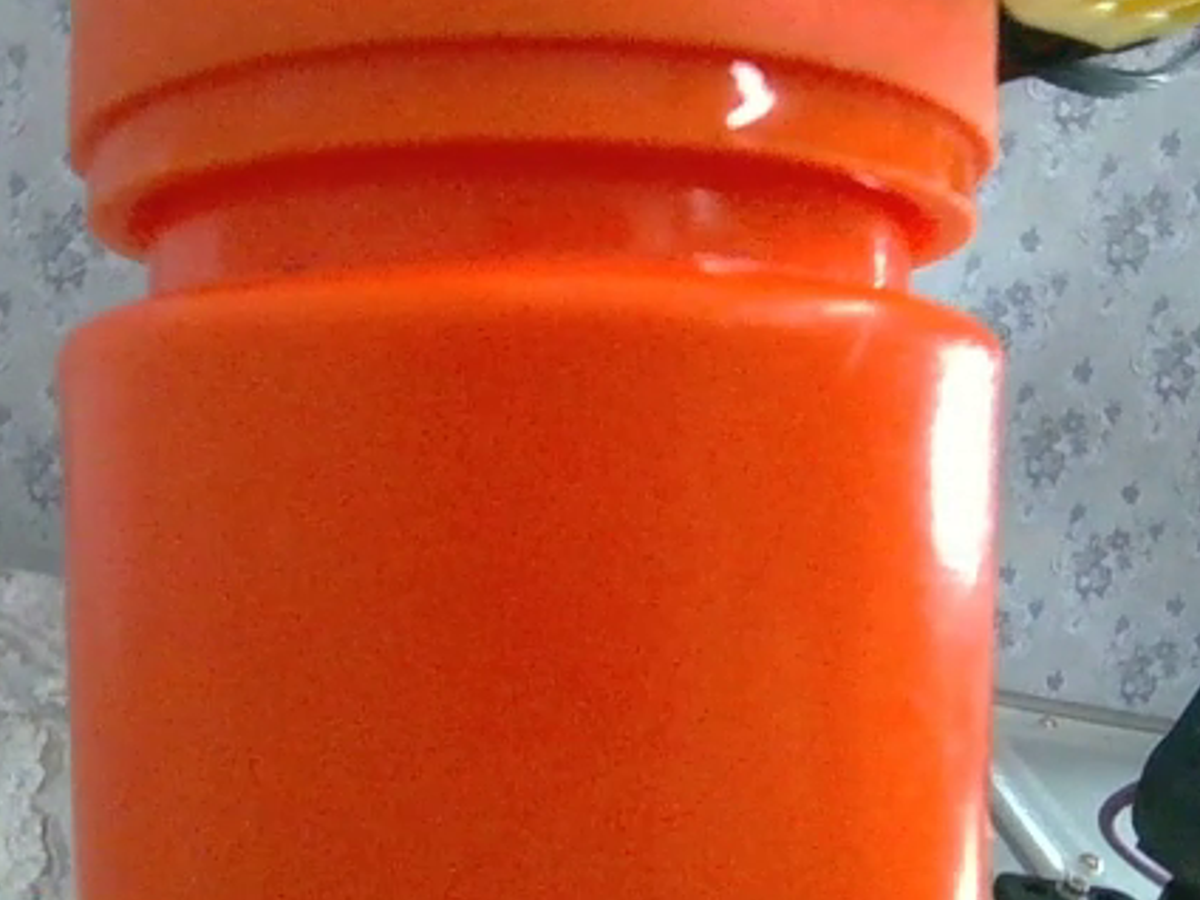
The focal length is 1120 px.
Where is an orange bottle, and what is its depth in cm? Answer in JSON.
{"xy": [530, 706], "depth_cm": 4.6}
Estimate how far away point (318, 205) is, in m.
0.048
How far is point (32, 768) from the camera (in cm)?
43.9
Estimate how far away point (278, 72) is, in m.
0.047
